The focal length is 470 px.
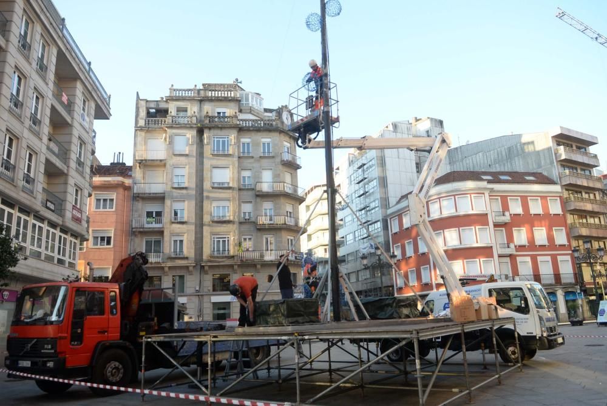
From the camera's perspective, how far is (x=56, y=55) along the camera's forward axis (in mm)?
25000

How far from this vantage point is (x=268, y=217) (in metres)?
42.7

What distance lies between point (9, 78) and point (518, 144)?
168ft

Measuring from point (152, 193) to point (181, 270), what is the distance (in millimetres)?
7433

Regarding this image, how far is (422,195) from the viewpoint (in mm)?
12031

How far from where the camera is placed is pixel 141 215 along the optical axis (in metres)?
41.8

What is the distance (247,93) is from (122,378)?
141ft

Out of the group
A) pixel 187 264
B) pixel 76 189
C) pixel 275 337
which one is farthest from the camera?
pixel 187 264

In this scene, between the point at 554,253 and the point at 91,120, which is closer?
the point at 91,120

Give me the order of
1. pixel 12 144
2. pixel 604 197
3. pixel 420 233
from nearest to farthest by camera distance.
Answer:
pixel 420 233 < pixel 12 144 < pixel 604 197

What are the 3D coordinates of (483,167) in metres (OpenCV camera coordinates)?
(22.25, -4.39, 58.00)

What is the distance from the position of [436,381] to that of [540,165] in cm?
4760

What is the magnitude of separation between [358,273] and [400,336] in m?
60.7

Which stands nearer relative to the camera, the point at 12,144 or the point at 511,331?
the point at 511,331

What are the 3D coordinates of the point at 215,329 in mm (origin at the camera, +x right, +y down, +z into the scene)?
(-2834, 4070, 15156)

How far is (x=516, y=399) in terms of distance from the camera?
8.80 meters

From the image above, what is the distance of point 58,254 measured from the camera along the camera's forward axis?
2481 cm

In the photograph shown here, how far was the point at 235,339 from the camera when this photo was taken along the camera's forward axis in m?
8.62

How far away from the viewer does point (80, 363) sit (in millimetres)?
10852

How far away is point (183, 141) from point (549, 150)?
127ft

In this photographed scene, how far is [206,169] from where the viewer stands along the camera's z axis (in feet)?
142

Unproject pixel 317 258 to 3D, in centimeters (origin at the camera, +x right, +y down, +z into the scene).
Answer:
(228, 928, 7838)

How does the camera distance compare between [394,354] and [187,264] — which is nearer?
[394,354]
